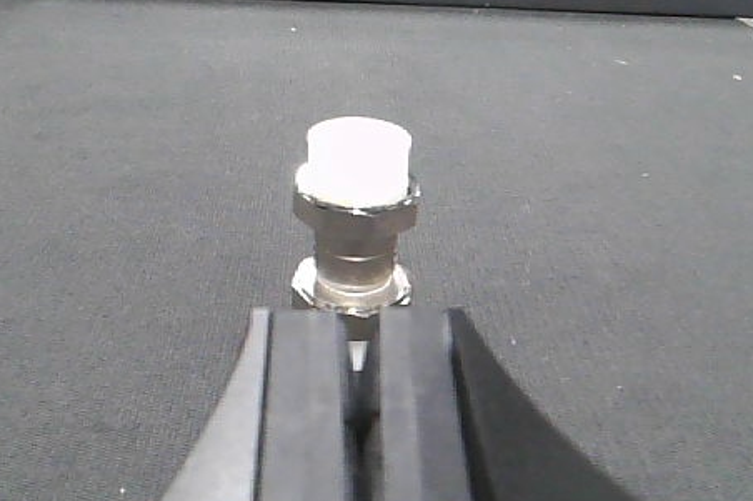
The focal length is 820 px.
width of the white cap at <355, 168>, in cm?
3.7 cm
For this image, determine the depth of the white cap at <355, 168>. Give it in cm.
30.8 cm
